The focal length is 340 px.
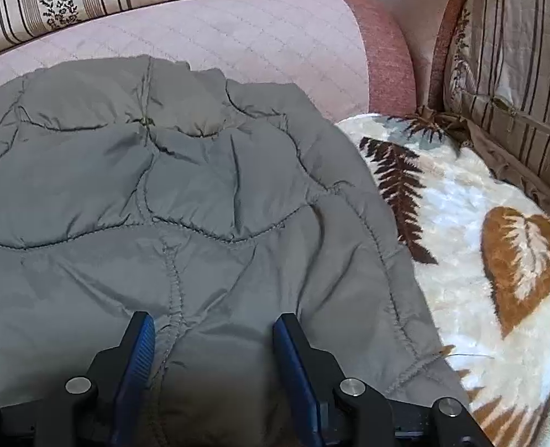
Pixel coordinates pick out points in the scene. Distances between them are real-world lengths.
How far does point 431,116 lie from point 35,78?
0.522 m

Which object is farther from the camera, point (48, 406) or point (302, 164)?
point (302, 164)

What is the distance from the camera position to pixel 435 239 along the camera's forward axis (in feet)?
0.850

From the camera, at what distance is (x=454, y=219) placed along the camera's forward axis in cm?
28.0

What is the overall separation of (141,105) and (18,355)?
0.170 metres

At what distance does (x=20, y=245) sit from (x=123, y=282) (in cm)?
4.9

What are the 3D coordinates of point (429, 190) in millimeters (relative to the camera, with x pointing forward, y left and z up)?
(313, -155, 33)

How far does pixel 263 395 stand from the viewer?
10.3 cm

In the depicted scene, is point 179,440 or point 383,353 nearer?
point 179,440

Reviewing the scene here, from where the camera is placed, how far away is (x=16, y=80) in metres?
0.187

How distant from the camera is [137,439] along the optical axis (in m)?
0.087

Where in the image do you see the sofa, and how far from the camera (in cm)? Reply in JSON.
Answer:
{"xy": [219, 34], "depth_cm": 40.2}

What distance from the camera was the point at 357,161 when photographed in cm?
19.9

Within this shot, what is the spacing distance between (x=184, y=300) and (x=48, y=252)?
0.059m

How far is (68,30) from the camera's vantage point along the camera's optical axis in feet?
1.250

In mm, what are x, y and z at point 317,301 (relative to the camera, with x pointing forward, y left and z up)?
(128, -17, -30)

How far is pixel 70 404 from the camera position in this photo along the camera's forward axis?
59mm

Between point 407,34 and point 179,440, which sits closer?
point 179,440
